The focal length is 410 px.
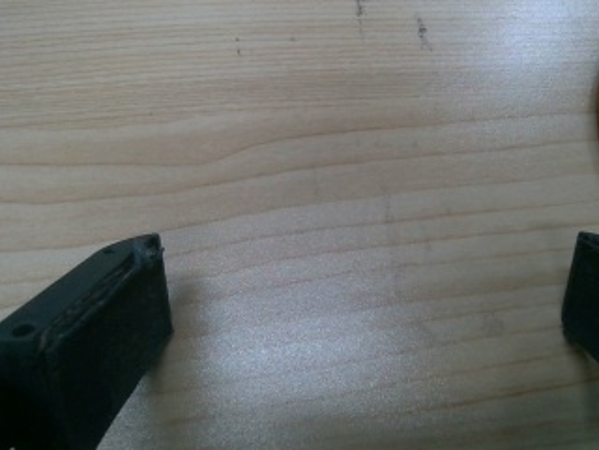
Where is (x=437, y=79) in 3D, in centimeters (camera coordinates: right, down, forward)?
(4.8, -5.1, 13.9)

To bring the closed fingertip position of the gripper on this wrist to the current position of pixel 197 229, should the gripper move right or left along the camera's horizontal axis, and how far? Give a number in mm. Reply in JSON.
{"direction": "left", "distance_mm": 45}

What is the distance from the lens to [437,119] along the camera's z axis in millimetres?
131

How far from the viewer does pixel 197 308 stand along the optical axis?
0.109m

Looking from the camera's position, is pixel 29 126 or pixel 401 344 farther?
pixel 29 126

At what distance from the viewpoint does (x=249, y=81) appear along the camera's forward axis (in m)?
0.142

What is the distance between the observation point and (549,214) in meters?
0.115

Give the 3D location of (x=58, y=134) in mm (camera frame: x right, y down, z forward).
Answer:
(-77, -29, 134)

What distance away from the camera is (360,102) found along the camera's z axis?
0.445 ft

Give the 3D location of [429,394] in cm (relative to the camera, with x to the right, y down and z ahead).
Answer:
(3.1, 4.1, 9.5)

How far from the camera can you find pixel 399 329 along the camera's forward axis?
0.102m

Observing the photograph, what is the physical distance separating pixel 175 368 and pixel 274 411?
26 mm

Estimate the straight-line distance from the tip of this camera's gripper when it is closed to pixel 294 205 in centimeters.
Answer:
2.3

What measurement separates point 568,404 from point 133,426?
101mm

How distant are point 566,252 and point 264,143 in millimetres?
94

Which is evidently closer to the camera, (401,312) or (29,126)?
(401,312)

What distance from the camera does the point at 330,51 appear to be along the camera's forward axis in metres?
0.147

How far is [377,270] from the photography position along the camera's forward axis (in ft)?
0.358

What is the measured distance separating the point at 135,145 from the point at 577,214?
0.136 m

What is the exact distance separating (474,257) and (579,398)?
1.63 inches

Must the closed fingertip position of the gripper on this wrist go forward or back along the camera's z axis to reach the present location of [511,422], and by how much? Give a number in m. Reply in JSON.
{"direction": "back", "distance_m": 0.021}

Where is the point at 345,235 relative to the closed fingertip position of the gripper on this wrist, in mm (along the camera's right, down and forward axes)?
(-3, -5, 2)

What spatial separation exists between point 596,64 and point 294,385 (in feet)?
0.493

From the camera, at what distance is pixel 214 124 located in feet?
0.438
